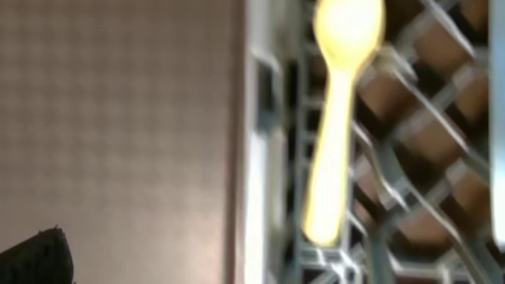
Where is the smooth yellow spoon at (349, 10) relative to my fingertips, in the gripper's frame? right: 3.0 centimetres, up: 2.2 centimetres, forward: 14.8 centimetres
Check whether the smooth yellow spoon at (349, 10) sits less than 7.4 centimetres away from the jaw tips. no
